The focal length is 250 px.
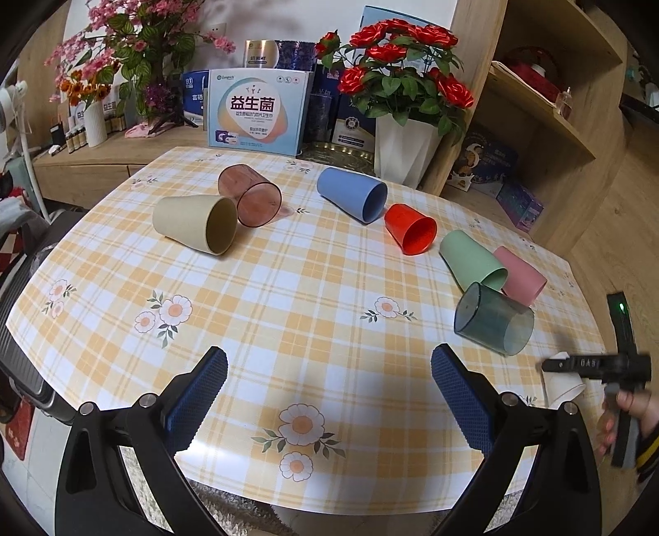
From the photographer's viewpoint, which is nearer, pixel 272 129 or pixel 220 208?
pixel 220 208

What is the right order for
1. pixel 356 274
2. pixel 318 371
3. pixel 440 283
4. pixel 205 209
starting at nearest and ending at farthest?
pixel 318 371 < pixel 205 209 < pixel 356 274 < pixel 440 283

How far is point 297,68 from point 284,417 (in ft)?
2.494

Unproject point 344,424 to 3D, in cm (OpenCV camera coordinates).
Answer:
(1.5, 13.0, 19.1)

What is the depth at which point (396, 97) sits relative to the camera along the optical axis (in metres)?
0.386

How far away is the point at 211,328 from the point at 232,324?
0.022 metres

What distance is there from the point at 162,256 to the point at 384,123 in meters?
0.493

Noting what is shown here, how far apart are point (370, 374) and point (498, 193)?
0.875m

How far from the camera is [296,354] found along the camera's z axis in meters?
0.230

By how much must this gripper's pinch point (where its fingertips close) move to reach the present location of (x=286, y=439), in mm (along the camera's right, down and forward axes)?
(-34, 100, 43)

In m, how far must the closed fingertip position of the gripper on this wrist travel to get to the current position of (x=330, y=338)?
0.123

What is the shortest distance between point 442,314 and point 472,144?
601 millimetres

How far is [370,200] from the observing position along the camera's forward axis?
395 millimetres

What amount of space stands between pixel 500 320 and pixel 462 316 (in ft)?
0.165

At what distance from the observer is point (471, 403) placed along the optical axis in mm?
70

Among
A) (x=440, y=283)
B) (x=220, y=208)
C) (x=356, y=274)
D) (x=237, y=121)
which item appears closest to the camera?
(x=220, y=208)

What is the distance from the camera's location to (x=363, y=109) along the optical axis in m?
0.432

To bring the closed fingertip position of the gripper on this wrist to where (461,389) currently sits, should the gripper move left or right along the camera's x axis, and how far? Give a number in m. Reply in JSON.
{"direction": "right", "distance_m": 0.051}

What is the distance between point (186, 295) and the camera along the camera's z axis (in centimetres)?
24.7

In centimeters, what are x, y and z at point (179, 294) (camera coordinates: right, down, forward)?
(-16.4, 2.2, 24.6)

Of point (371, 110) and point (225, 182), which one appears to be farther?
point (371, 110)

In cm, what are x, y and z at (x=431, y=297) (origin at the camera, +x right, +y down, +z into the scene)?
(13.7, 3.1, 31.7)

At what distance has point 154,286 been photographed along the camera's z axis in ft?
0.800

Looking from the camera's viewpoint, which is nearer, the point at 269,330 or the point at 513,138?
the point at 269,330

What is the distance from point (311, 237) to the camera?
352 millimetres

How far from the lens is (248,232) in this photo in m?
0.336

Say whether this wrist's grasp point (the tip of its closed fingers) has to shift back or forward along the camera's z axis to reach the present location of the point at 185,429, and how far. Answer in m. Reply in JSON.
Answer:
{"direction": "back", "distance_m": 0.066}
